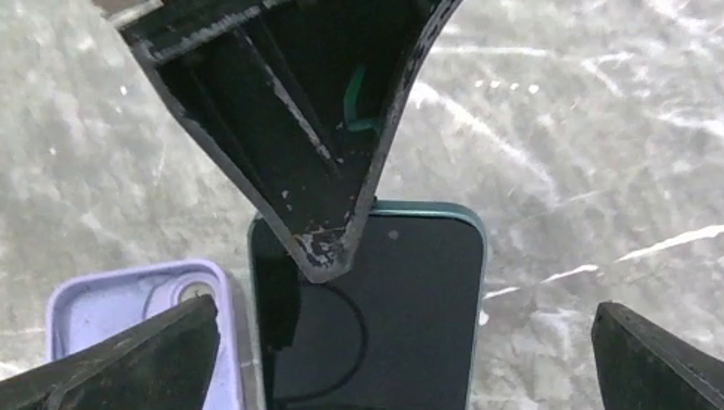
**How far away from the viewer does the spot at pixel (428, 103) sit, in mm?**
Somewhere near 337 mm.

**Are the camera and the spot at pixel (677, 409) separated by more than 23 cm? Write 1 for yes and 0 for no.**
0

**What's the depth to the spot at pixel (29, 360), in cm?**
Estimated at 28.7 cm.

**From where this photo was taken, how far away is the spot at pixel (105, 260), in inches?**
12.0 in, roughly.

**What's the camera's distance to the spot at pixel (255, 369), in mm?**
285 mm or so.

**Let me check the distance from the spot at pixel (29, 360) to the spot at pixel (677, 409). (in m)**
They're about 0.273 m apart.

